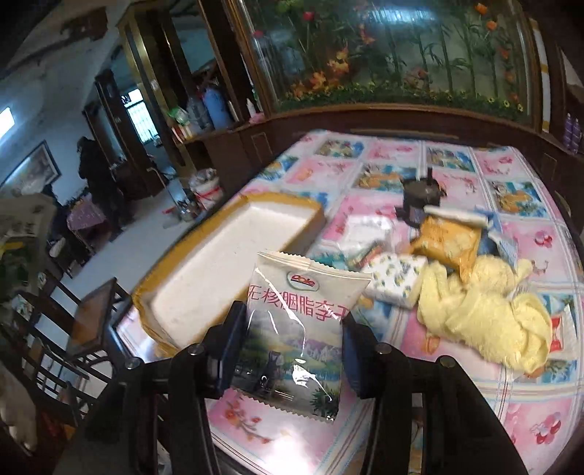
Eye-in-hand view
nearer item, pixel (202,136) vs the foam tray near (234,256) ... The foam tray near (234,256)
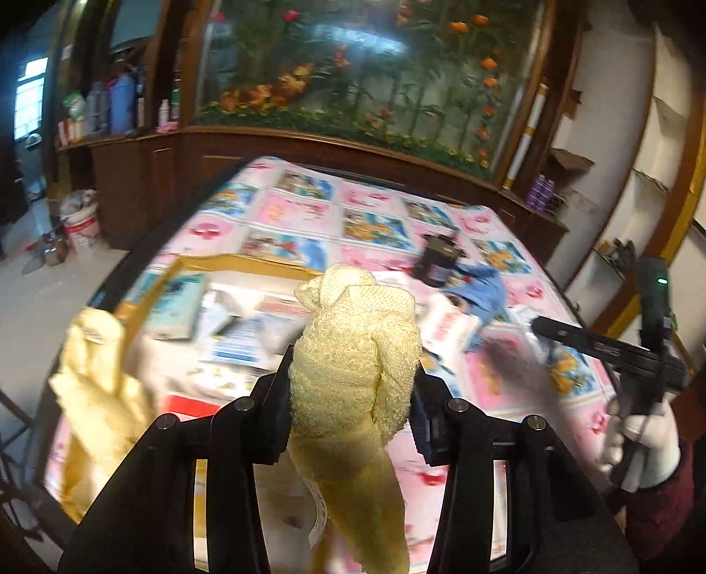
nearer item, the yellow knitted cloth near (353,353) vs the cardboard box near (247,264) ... The yellow knitted cloth
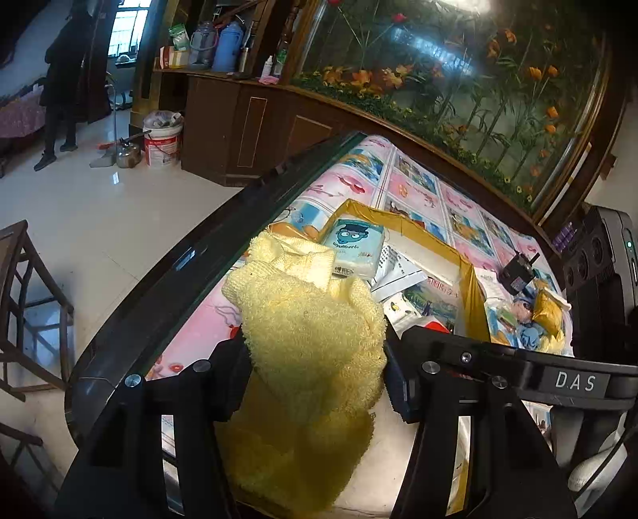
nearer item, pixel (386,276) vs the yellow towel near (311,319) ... The yellow towel near (311,319)
